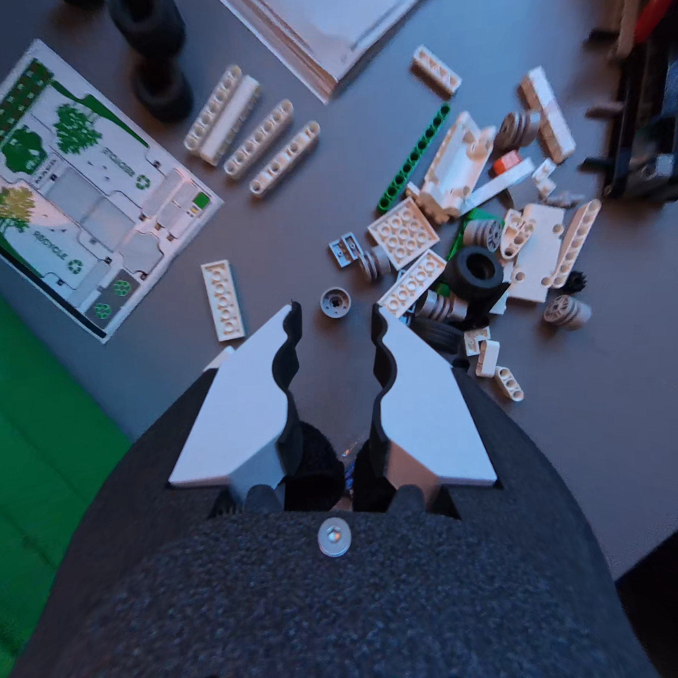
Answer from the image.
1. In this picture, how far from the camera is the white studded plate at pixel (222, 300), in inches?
about 7.0 in
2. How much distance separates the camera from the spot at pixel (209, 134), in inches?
about 6.7 in
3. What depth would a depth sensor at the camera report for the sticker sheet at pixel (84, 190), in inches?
about 6.9 in
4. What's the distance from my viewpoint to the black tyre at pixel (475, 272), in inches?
about 6.4 in
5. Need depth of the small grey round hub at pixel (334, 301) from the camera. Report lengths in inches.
about 6.9 in
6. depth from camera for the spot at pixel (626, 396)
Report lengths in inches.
about 7.2 in
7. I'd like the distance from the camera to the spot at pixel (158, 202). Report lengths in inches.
about 6.9 in
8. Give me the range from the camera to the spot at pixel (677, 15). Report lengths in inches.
about 6.0 in
